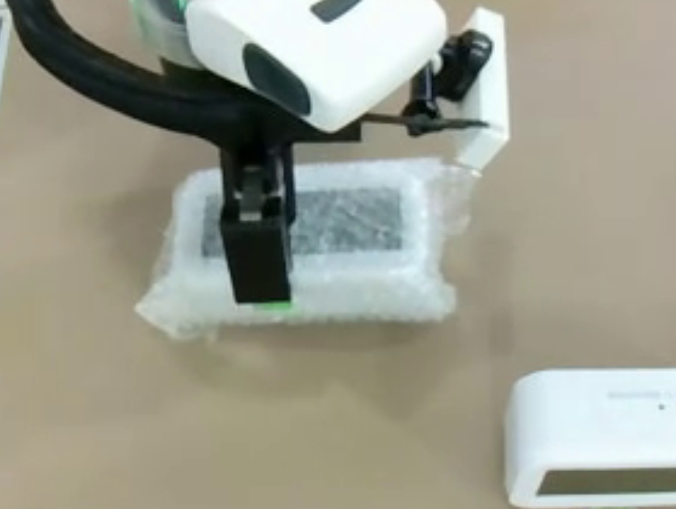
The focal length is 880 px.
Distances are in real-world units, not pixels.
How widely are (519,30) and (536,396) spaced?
32.0 centimetres

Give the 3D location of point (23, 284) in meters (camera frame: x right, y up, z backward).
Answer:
(-0.197, -0.018, -0.530)

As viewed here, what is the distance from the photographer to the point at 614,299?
0.503 metres

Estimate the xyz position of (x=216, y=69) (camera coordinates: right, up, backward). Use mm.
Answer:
(-44, 68, -317)

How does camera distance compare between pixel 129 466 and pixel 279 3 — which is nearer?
pixel 279 3

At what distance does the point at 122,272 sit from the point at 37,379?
0.084m

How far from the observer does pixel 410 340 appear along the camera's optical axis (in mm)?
498

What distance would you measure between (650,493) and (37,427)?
33.6 centimetres

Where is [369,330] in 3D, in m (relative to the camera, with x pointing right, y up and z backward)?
(0.018, -0.043, -0.501)

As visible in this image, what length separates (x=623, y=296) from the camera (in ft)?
1.652

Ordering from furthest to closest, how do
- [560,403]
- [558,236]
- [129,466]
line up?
[558,236] → [129,466] → [560,403]

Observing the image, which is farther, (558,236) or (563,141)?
(563,141)

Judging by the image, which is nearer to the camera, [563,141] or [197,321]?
[197,321]

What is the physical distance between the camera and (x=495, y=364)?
1.594 feet

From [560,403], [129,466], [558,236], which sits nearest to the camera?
[560,403]

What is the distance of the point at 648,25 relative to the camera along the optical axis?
622 millimetres

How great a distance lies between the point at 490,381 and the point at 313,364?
0.325 feet

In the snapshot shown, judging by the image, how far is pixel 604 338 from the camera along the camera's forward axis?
0.491 meters

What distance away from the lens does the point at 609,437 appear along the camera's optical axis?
385 millimetres

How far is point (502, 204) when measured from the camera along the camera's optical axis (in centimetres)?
54.2

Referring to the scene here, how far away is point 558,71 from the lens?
0.600m

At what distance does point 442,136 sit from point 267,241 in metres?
0.220

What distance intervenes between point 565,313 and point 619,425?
4.73 inches
